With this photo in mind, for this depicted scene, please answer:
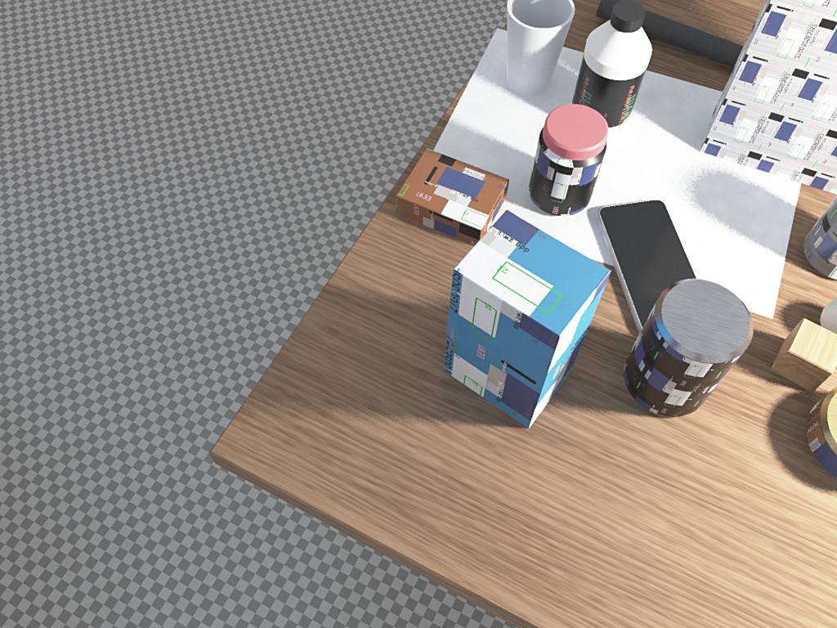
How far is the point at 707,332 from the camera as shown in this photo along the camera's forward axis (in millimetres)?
596

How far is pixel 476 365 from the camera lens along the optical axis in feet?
2.129

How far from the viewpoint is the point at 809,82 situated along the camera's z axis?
0.715 metres

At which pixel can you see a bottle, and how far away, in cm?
[615,65], 75.6 cm

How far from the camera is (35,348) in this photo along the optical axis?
4.812ft

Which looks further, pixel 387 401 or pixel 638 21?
pixel 638 21

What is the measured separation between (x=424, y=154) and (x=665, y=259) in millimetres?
253

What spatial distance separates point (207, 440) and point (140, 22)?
3.603 feet

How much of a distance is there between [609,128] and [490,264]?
34.1cm

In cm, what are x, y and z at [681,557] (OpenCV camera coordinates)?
(20.5, 18.9, 62.1)

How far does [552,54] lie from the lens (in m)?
0.815

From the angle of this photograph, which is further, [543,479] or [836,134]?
[836,134]

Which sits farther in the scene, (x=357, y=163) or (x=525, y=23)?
(x=357, y=163)

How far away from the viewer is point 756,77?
732mm

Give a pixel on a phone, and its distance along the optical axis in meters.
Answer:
[644,252], 0.756 meters

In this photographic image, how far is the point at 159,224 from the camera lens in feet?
5.286

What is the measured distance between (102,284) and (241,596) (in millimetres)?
663

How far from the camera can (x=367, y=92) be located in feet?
5.912

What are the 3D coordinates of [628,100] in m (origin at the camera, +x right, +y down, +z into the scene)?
(0.209, -0.213, 0.797)
